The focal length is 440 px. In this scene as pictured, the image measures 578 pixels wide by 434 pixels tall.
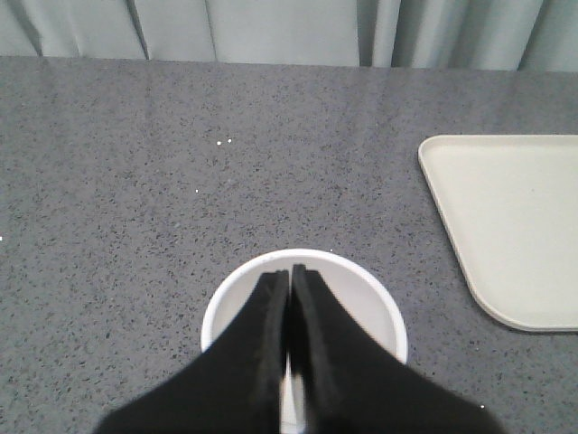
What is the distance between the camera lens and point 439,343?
11.64 inches

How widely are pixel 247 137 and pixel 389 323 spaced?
290 millimetres

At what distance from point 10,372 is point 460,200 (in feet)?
1.19

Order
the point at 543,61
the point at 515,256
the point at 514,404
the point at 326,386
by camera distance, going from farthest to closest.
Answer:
the point at 543,61, the point at 515,256, the point at 514,404, the point at 326,386

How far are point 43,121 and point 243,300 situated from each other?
36.0cm

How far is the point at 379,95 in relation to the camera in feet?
1.75

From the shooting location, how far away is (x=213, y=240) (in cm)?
35.5

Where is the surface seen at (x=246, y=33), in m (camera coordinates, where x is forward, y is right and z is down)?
(0.566, -0.056, -0.208)

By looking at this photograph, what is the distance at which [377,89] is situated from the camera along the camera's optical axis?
544mm

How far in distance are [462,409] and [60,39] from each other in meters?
0.64

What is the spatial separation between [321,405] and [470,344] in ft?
0.88

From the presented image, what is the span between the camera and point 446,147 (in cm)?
45.2

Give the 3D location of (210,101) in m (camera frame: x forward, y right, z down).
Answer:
(0.511, -0.091, -0.110)

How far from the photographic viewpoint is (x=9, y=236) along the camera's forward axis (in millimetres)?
352

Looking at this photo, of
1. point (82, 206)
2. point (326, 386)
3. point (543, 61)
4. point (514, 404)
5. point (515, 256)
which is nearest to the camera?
point (326, 386)

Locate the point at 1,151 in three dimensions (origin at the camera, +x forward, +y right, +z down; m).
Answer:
(0.431, -0.278, -0.044)

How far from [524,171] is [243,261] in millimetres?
286

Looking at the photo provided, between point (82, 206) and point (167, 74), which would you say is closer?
point (82, 206)

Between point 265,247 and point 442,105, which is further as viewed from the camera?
point 442,105

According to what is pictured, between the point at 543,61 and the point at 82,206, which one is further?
the point at 543,61

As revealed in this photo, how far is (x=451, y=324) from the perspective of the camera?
306 millimetres

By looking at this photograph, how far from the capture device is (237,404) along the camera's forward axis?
0.06m

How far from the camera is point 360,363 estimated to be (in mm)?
73
